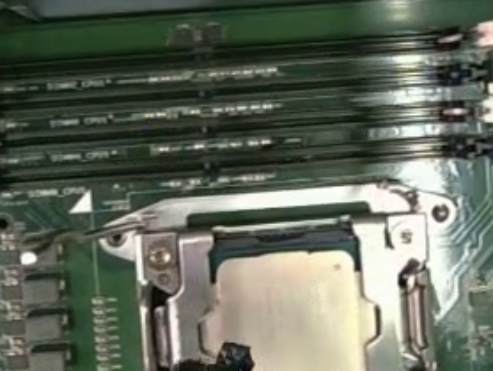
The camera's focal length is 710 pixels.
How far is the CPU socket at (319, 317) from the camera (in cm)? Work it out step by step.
Physical size ≈ 8.3 cm
Endpoints: (142, 331), (432, 309)
Size in pixels = √((432 − 142)² + (331 − 309)²) = 291 px
Depth = focal length × physical size ÷ size in pixels = 710 × 8.3 ÷ 291 = 20.3 cm
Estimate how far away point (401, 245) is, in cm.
20.0
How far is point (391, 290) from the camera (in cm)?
20.0
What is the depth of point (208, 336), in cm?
19.8
